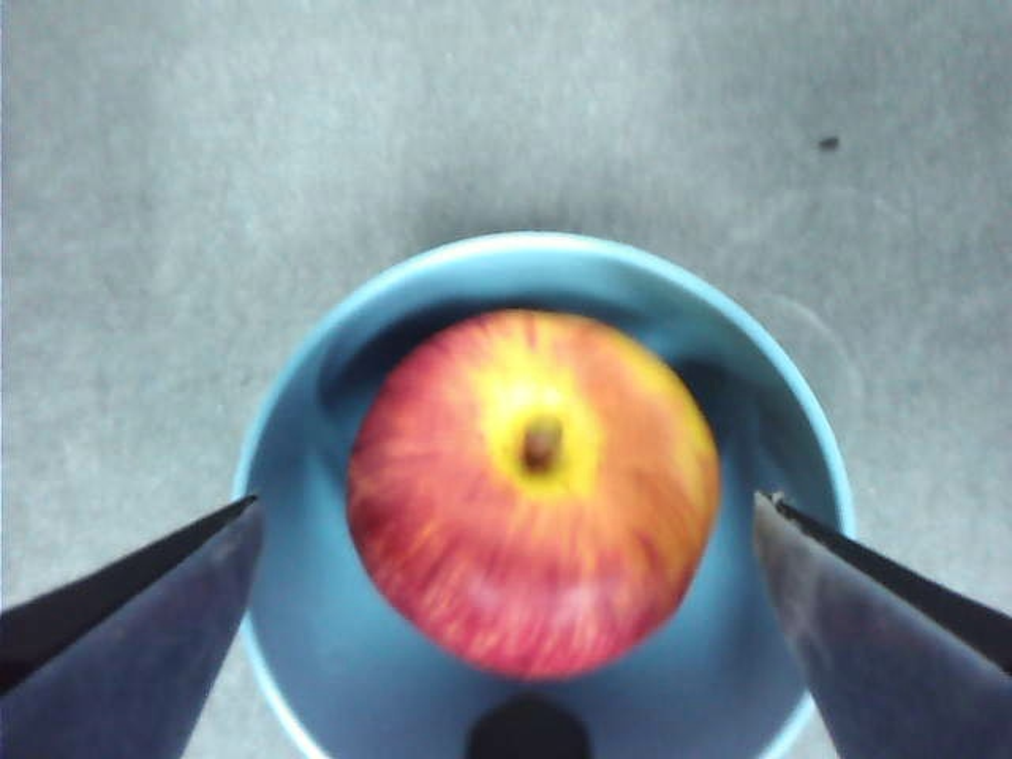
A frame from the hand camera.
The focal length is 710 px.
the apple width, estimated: 7.0 centimetres
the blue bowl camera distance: 15.9 centimetres
